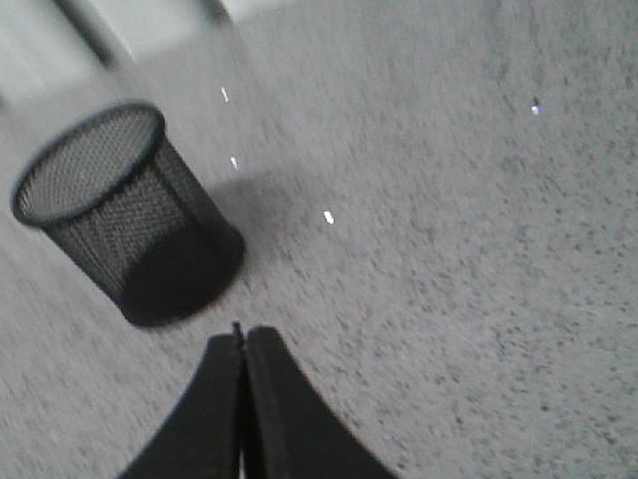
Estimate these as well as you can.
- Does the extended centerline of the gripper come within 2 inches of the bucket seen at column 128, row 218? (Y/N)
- N
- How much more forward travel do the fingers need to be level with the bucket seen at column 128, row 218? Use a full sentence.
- The fingertips would draw even with the bucket seen at column 128, row 218 after a forward move of 18.9 centimeters.
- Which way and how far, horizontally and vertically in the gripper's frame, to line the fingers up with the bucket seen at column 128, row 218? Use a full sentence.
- To center the bucket seen at column 128, row 218 on the tool axis, the gripper moves 5.4 centimeters left and 4.5 centimeters down.
